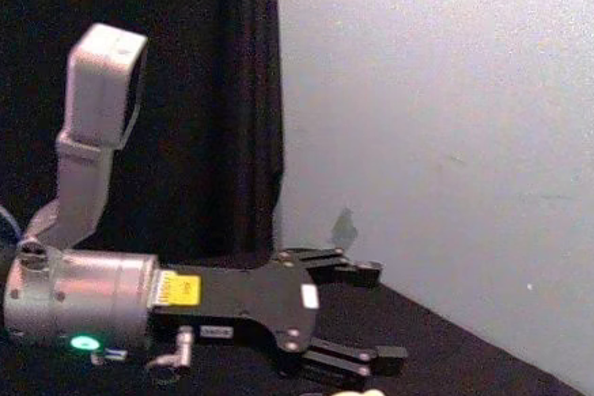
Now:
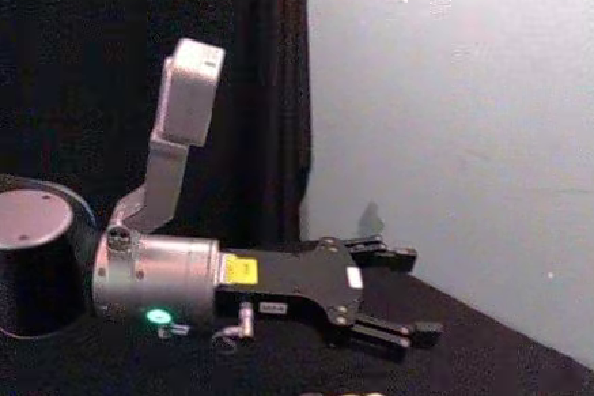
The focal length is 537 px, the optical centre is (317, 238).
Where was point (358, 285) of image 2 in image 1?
[313, 304]
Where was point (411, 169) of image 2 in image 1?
[384, 174]
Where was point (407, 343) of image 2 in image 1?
[366, 371]
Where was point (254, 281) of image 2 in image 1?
[195, 301]
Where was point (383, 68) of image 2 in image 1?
[355, 69]
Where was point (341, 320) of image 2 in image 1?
[292, 346]
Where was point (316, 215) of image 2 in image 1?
[288, 223]
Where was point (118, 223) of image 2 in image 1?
[31, 238]
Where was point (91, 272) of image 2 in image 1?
[3, 295]
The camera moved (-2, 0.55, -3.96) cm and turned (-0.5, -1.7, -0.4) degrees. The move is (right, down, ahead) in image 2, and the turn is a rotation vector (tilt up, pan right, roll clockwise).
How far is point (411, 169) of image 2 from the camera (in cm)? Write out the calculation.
In image 1: (384, 174)
Lens distortion: small
With the camera's turn undone = (384, 174) rotated by (0.5, 1.7, 0.4) degrees = (401, 169)
Shift in x = 401 - 411 = -10 px
Pixels from centre = 401 - 317 = 84 px
Depth = (focal length * move right - pixels from centre * move ahead) / shift = (537 * (-2) - 84 * (-3.96)) / (-10) = (-1074 - (-332.64)) / (-10) = -741.36 / (-10) = 74.1 cm
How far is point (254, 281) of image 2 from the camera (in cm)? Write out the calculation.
In image 1: (195, 301)
Lens distortion: small
With the camera's turn undone = (195, 301) rotated by (0.5, 1.7, 0.4) degrees = (211, 295)
Shift in x = 211 - 254 = -43 px
Pixels from centre = 211 - 317 = -106 px
Depth = (focal length * move right - pixels from centre * move ahead) / shift = (537 * (-2) - (-106) * (-3.96)) / (-43) = (-1074 - 419.76) / (-43) = -1493.76 / (-43) = 34.7 cm
